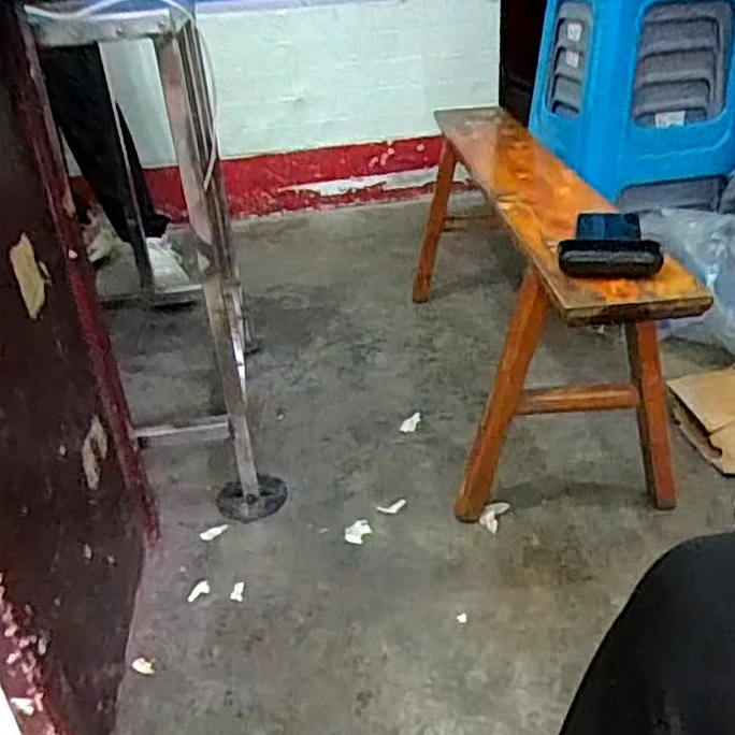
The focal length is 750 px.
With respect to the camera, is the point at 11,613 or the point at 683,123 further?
the point at 683,123

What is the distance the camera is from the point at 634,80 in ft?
4.604

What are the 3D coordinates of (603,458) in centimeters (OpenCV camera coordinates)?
(37.5, 14.4, 118.9)

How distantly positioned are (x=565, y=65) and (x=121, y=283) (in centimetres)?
128.9

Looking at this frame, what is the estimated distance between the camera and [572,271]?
2.800 ft

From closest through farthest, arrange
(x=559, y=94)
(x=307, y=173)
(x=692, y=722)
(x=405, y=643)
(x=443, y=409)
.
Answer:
(x=692, y=722), (x=405, y=643), (x=443, y=409), (x=559, y=94), (x=307, y=173)

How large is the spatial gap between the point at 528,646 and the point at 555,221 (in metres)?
0.543

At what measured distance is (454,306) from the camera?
1.795 metres

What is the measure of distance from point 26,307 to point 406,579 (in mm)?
585

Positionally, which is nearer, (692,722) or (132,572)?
(692,722)

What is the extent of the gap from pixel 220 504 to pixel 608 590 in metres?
0.578

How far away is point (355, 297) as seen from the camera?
180.5cm

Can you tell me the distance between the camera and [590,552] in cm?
100.4

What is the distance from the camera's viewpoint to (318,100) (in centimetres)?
221.4

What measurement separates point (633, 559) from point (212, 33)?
1.606 meters

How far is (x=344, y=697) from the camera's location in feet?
2.779

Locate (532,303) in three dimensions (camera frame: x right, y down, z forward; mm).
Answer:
(206, -80, 935)

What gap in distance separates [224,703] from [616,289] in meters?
0.635

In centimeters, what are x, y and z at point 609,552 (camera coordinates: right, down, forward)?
(32.2, 24.6, 99.3)

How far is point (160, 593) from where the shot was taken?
3.252ft

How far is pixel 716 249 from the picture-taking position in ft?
4.131

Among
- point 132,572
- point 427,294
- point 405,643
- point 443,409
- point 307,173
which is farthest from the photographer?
point 307,173

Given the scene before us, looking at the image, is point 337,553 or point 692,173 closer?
point 337,553
